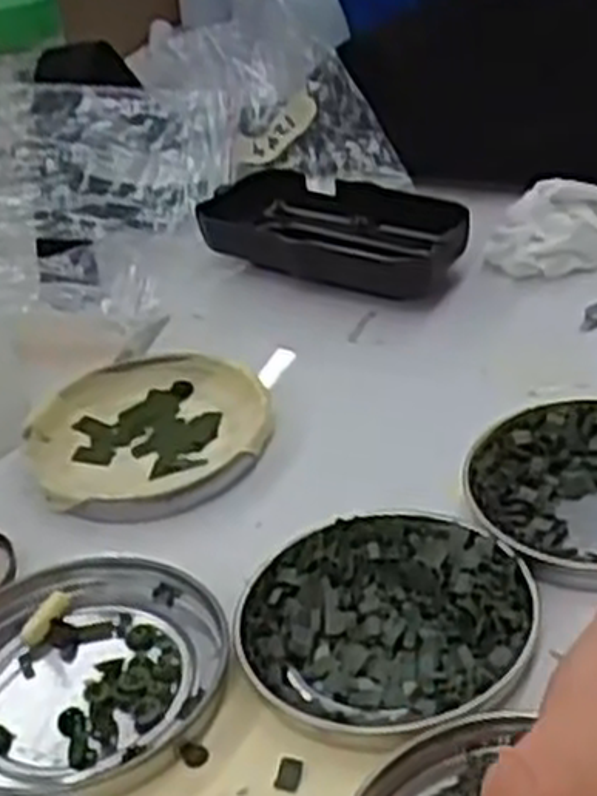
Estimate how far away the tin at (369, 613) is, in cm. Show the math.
Endpoints: (235, 626), (538, 626)
Real size ≈ 8.1 cm
Apparent size = 538 - 235 = 303 px
Focal length ≈ 1210 px
Depth = focal length × real size / apparent size = 1210 × 8.1 / 303 = 32.3 cm
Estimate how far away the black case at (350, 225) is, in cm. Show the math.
Endpoints: (197, 205), (454, 260)
Real size ≈ 10.6 cm
Apparent size = √((454 - 197)² + (260 - 205)²) = 263 px
Depth = focal length × real size / apparent size = 1210 × 10.6 / 263 = 48.8 cm
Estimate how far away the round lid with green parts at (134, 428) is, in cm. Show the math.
Endpoints: (26, 456), (273, 412)
Real size ≈ 8.4 cm
Apparent size = √((273 - 26)² + (456 - 412)²) = 251 px
Depth = focal length × real size / apparent size = 1210 × 8.4 / 251 = 40.5 cm
